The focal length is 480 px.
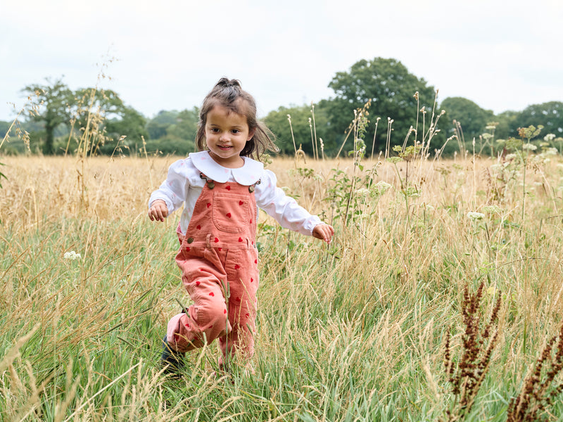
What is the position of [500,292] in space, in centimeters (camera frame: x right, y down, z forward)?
(118, 44, 259)

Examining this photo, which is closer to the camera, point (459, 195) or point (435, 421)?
point (435, 421)

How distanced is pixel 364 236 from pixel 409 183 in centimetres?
78

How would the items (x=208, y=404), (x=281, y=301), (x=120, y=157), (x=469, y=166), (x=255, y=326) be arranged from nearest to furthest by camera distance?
(x=208, y=404) < (x=255, y=326) < (x=281, y=301) < (x=120, y=157) < (x=469, y=166)

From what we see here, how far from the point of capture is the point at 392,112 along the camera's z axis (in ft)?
113

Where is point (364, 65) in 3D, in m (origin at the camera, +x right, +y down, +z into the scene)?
(6.66, -11.77, 38.80)

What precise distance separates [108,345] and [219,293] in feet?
1.71

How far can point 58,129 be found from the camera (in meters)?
44.6

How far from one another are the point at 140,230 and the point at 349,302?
6.93 ft

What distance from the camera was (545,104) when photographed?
146 ft

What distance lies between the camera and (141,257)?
138 inches

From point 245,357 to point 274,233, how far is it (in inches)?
58.5

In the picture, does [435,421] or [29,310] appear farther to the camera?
[29,310]

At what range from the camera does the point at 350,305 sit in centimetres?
261

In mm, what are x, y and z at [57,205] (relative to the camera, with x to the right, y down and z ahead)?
(-2180, -51, 4660)

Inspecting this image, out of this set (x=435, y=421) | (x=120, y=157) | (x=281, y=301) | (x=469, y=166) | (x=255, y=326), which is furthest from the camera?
(x=469, y=166)

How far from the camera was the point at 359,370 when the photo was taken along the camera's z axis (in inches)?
71.6

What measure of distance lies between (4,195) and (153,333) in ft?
11.7

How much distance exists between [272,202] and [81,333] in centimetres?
104

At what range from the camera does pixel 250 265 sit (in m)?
2.13

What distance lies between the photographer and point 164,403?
1787 millimetres

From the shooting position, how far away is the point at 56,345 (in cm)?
185

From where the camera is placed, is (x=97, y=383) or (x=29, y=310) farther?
(x=29, y=310)
